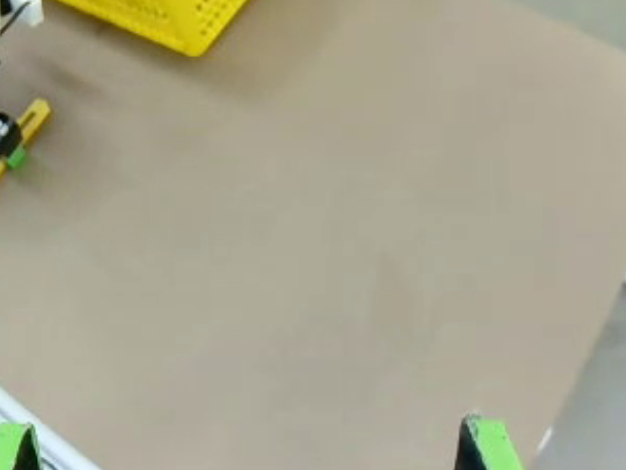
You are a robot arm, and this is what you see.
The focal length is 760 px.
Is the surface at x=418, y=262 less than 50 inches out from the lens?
Yes
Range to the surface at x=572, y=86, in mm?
701 millimetres
